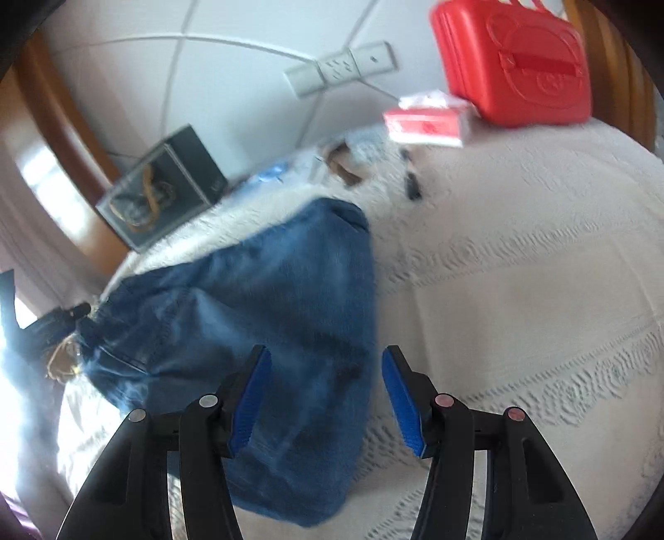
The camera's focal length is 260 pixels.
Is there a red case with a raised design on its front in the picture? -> Yes, there is.
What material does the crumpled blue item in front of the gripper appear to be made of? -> Denim fabric
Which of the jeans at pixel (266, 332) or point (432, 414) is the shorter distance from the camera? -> Point (432, 414).
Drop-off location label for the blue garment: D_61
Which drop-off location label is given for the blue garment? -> The blue garment's drop-off location label is D_61.
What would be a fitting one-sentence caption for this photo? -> A robot gripper reaches toward folded blue fabric on a surface covered with a pale, patterned cloth.
